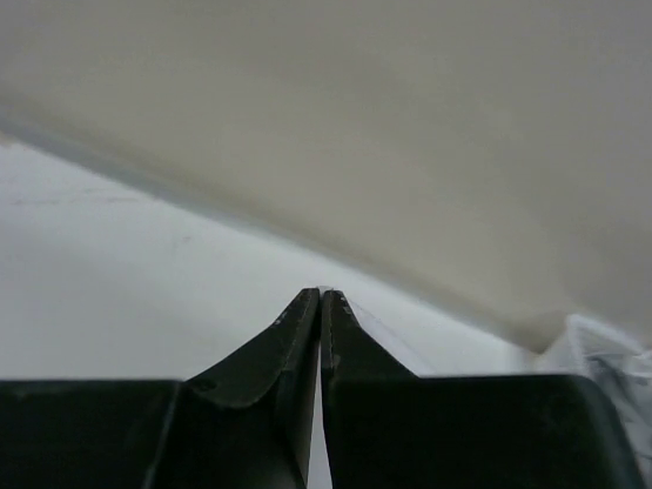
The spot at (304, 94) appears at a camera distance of 50.5 centimeters.
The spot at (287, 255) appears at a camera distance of 66.2 centimeters.
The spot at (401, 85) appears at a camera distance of 48.2 centimeters.
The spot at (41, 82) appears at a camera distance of 54.1 centimeters.
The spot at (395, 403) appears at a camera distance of 3.2 centimeters.
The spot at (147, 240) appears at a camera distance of 56.6 centimeters.
